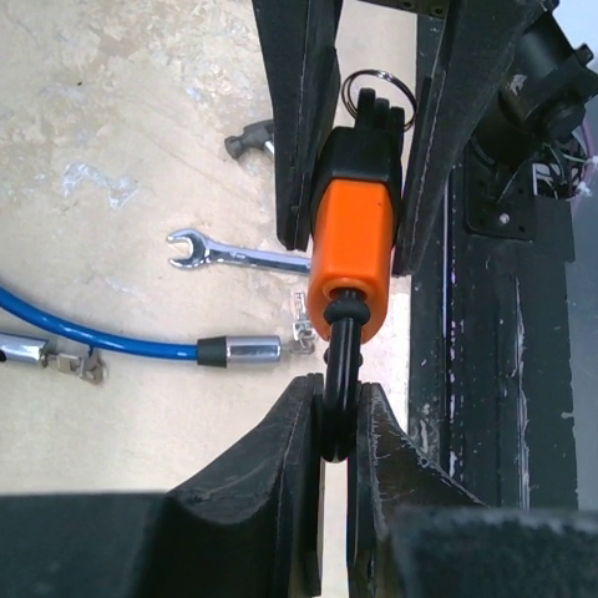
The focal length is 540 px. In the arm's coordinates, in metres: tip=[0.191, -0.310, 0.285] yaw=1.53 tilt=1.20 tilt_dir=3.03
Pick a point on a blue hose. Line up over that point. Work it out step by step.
Blue hose: at (40, 318)
Going straight down, the gripper lands at: (340, 391)
Gap right in the picture ≈ -0.176 m
Gap up in the picture ≈ 0.090 m
Picture right, in the arm's axes = (cos(yaw), sin(yaw)) = (cos(1.53), sin(1.53)) = (0.041, 0.999)
Picture up, in the arm's axes = (-sin(yaw), cos(yaw)) = (-0.999, 0.041)
Move = gap right × picture right + gap up × picture up = -0.176 × (0.041, 0.999) + 0.090 × (-0.999, 0.041) = (-0.097, -0.172) m
Target = tip + move = (0.191, -0.310) + (-0.097, -0.172) = (0.094, -0.482) m
Length of the move = √((-0.097)² + (-0.172)²) = 0.197 m
Lined up already (within 0.02 m)? 0.197 ≥ 0.02, so no
